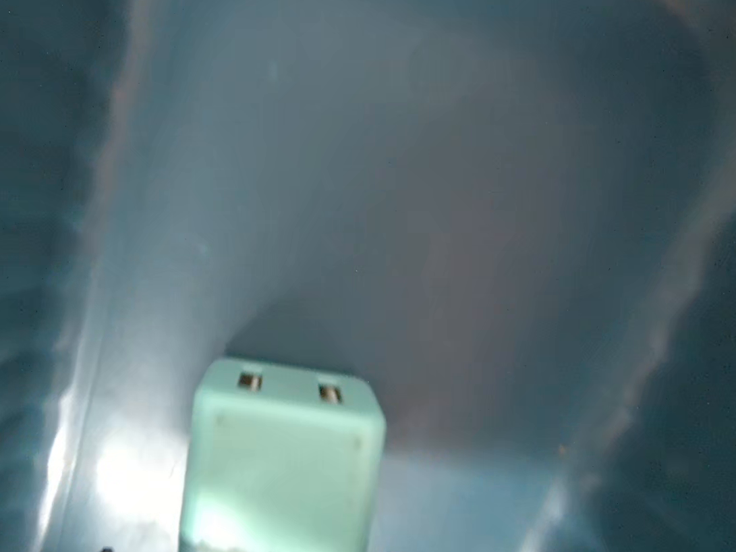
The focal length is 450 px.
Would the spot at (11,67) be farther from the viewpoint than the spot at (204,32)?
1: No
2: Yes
1

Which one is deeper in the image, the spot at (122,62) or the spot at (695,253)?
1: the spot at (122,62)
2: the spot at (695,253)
2

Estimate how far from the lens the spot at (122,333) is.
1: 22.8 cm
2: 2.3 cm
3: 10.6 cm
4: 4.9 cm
3

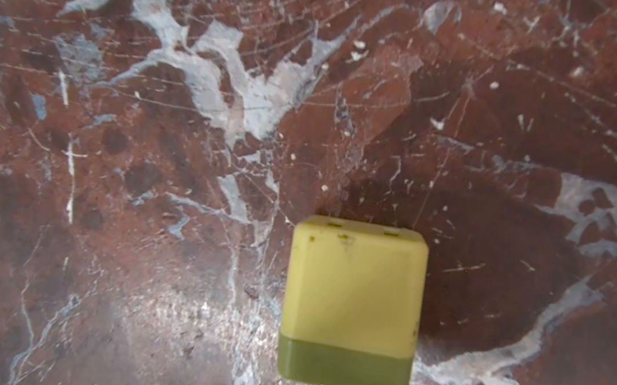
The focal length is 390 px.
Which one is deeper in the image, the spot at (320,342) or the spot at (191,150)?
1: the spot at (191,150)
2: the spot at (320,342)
1

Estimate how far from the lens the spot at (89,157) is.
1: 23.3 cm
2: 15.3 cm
2

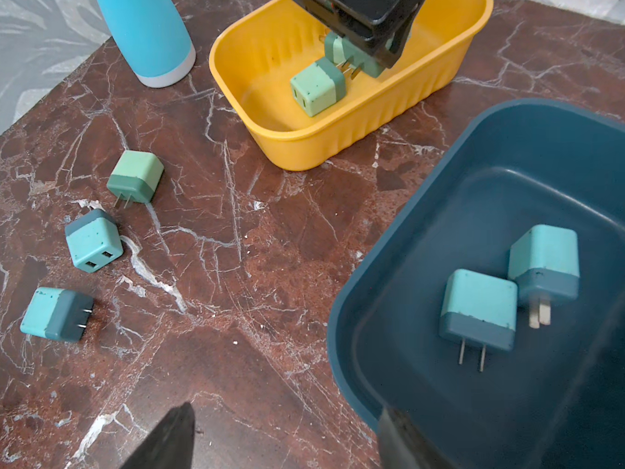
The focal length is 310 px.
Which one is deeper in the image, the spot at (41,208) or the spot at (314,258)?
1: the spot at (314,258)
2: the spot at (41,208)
2

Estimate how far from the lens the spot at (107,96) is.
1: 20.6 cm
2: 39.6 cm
2

